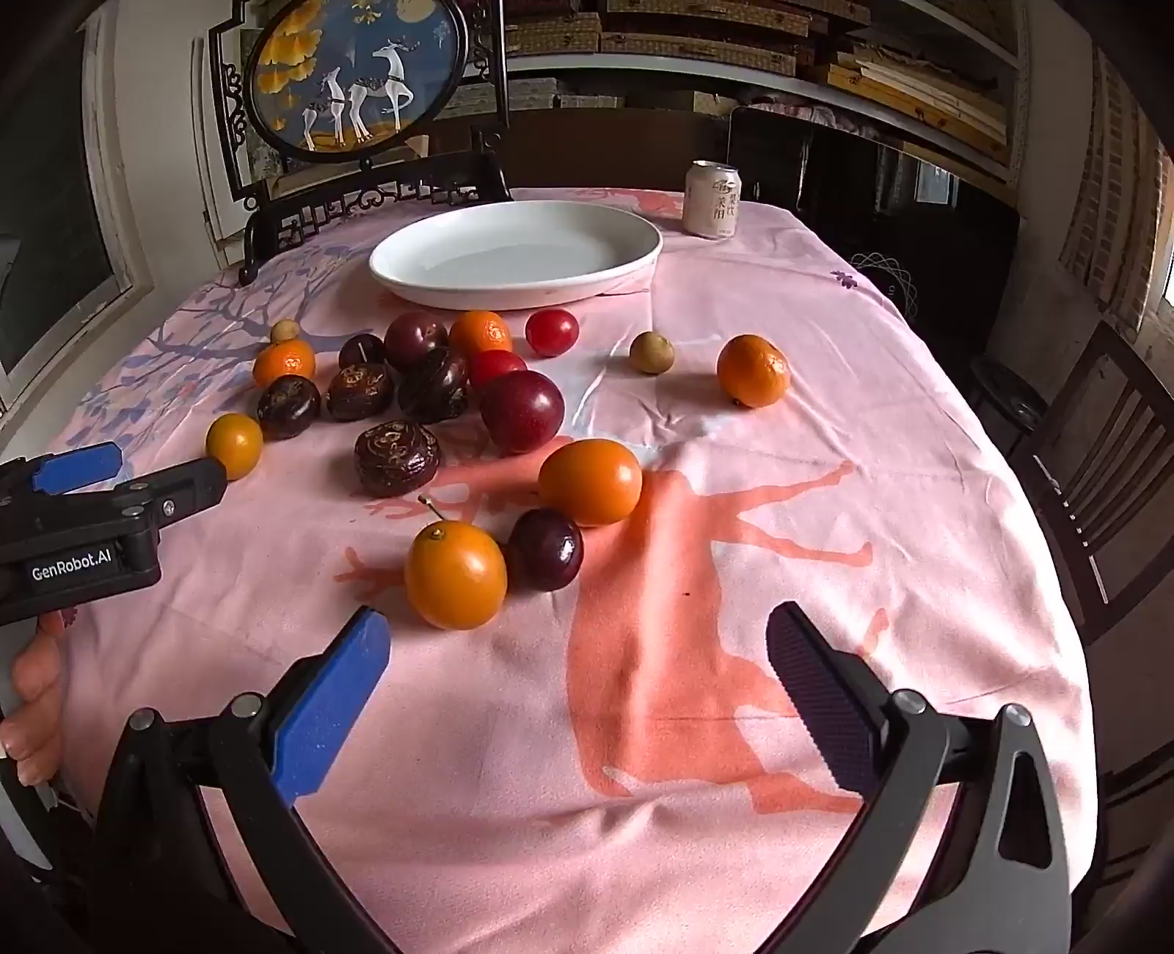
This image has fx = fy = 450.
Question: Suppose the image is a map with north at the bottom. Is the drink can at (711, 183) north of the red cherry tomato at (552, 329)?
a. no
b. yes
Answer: a

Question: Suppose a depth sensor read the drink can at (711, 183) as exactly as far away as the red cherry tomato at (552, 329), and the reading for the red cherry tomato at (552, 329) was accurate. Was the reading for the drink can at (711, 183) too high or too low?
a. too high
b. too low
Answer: b

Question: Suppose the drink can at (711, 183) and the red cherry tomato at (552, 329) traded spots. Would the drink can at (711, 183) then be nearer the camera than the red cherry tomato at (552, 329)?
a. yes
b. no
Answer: a

